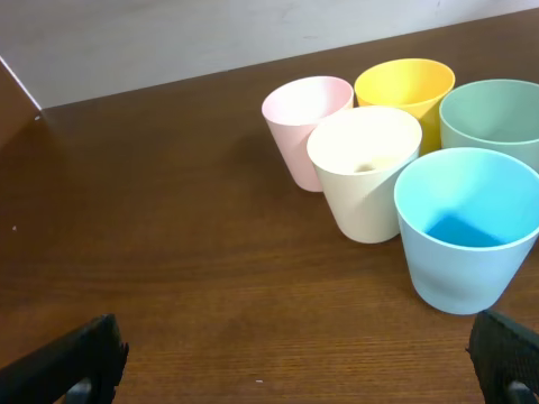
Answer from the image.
Would swinging the camera left bring the yellow bowl seen at (408, 84) closer to the middle of the image?
no
To tow the yellow bowl seen at (408, 84) closer to the centre of the photo, which side of it should the rope be tied to, right or left?
left
